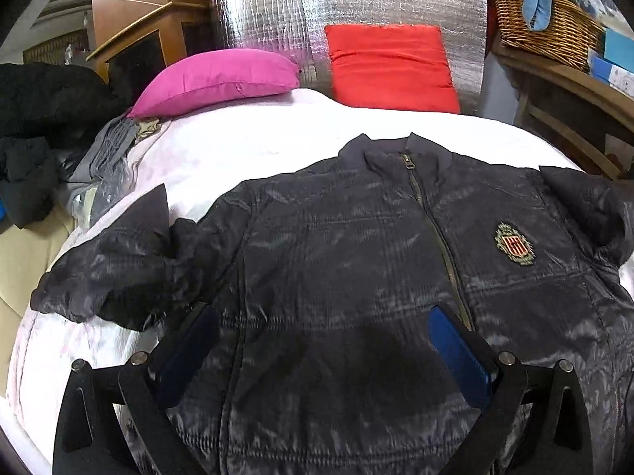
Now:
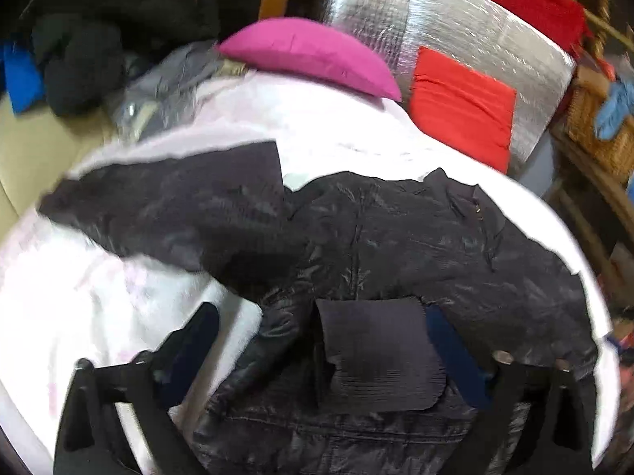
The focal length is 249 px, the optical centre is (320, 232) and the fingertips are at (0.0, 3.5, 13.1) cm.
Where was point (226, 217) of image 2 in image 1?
[104, 269]
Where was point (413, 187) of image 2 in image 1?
[323, 166]
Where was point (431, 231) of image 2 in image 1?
[340, 205]
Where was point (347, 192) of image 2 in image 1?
[238, 202]
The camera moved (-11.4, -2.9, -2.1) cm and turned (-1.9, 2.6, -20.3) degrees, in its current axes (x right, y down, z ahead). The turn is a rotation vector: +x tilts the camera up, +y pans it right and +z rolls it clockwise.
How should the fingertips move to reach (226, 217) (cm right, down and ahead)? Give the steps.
Same point in image 1: (104, 269)
Lens distortion: too large to triangulate
Estimated depth ≈ 15.3 cm
Right of the camera ≈ -6.1 cm
Down from the camera ≈ -1.0 cm
Offset = (right, down, depth) - fingertips = (-6.1, -1.0, 15.3) - (0.0, 3.5, 13.1) = (-6.1, -4.5, 2.2) cm
Between the fingers? no
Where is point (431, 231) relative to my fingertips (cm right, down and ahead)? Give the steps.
Same point in image 1: (340, 205)
Lens distortion: too large to triangulate
Estimated depth ≈ 28.0 cm
Right of the camera ≈ 13.3 cm
Down from the camera ≈ -0.2 cm
Offset = (right, down, depth) - fingertips = (13.3, -0.2, 28.0) - (0.0, 3.5, 13.1) = (13.3, -3.7, 14.9) cm
Between the fingers? no
